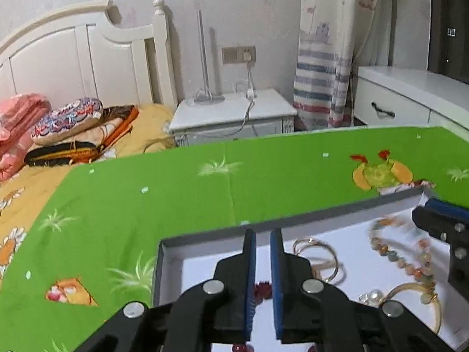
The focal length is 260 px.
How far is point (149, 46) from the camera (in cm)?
109.2
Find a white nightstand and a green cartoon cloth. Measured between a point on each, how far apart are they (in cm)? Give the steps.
White nightstand: pixel (195, 124), depth ≈ 97.8 cm
Green cartoon cloth: pixel (84, 260), depth ≈ 22.2 cm
Gap across the image ≈ 29.7 cm
Depth gap = 97.8 - 22.2 = 75.6 cm
Straight-line distance = √(gap across the image² + depth gap²) = √(29.7² + 75.6²) = 81.2 cm
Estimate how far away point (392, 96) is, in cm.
68.7
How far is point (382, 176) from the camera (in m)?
0.337
